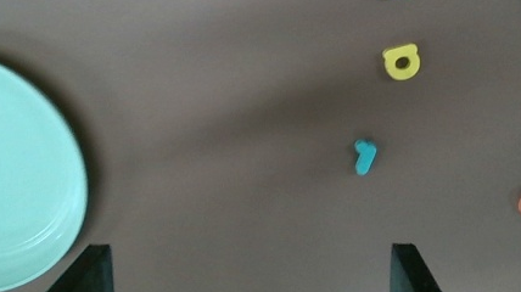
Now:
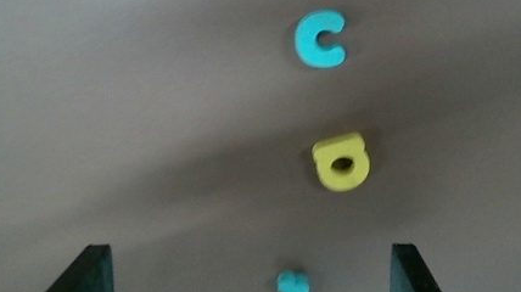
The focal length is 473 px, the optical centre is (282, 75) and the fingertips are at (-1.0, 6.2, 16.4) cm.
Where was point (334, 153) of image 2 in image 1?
[397, 54]
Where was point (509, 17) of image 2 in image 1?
out of view
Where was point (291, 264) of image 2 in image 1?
[364, 134]
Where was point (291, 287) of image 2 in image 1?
[364, 148]
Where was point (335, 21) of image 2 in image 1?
out of view
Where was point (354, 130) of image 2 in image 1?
[410, 40]
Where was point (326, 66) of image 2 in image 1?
out of view
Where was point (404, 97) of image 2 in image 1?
[444, 18]
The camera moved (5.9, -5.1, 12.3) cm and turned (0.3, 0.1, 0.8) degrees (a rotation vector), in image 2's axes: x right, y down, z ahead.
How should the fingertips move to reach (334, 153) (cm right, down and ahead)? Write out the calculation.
Same point in image 1: (397, 54)
Lens distortion: small
With the camera's turn undone = (397, 54) rotated by (-0.3, -0.1, -0.8) degrees = (396, 55)
Shift in y = 55 - 153 = -98 px
Pixels from centre = 55 - 75 = -20 px
Depth = (focal length * move down - pixels from centre * move ahead) / shift = (473 * (-5.1) - (-20) * 12.3) / (-98) = (-2412.3 - (-246)) / (-98) = -2166.3 / (-98) = 22.1 cm
Right of the camera = (x - centre x) * depth / focal length = (334 - 282) * 22.1 / 473 = 2.4 cm
Down from the camera = (y - centre y) * depth / focal length = (153 - 75) * 22.1 / 473 = 3.6 cm
From the fingertips = (right, down, depth) - fingertips = (2.4, 3.6, 22.1) - (-1.0, 6.2, 16.4) = (3.4, -2.6, 5.7) cm
Between the fingers? no
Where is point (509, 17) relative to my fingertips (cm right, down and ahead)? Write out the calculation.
Same point in image 1: out of view, so can't triangulate
Depth by eye: about 21.4 cm
Right of the camera = (x - centre x) * depth / focal length = (509 - 282) * 21.4 / 473 = 10.3 cm
Down from the camera = (y - centre y) * depth / focal length = (17 - 75) * 21.4 / 473 = -2.6 cm
From the fingertips = (right, down, depth) - fingertips = (10.3, -2.6, 21.4) - (-1.0, 6.2, 16.4) = (11.3, -8.8, 5.0) cm
Between the fingers? no
